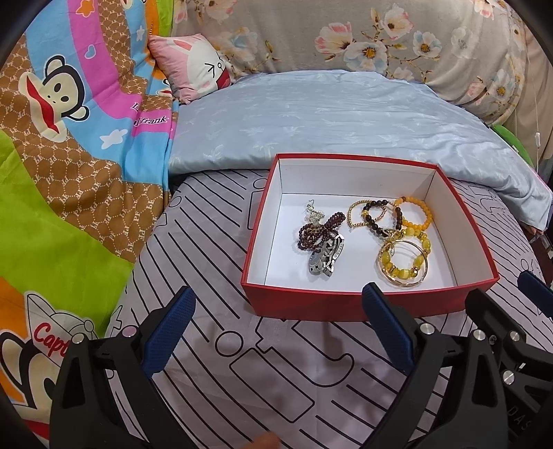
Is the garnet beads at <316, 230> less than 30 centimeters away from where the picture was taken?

yes

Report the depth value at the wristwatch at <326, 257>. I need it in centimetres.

The camera is 21.2 centimeters from the wristwatch at <326, 257>.

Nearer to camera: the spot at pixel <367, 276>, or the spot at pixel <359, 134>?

That would be the spot at pixel <367, 276>.

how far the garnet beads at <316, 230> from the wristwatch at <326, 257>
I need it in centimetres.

That's roughly 3.4 centimeters.

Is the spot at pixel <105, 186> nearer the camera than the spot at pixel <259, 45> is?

yes

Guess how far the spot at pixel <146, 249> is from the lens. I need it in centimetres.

24.8 centimeters or so.

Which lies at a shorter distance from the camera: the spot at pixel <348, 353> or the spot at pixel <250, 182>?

The spot at pixel <348, 353>, it seems.

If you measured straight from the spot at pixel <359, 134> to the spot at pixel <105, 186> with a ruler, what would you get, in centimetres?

About 46.0 centimeters apart.

